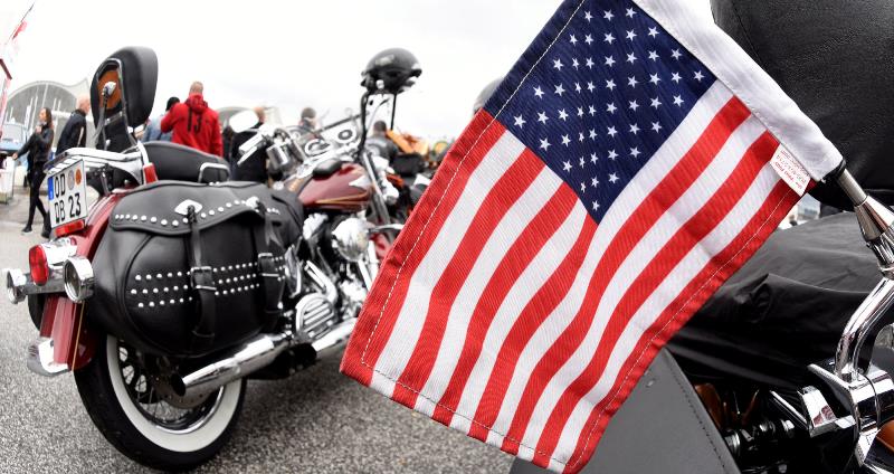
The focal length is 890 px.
Along the camera's viewing axis, the license plate is 2.62 meters out.
The distance from the camera to the black helmet seen at (391, 72) is 3.74 meters.
Judging by eye, pixel (621, 266) is 1.59 meters from the camera.
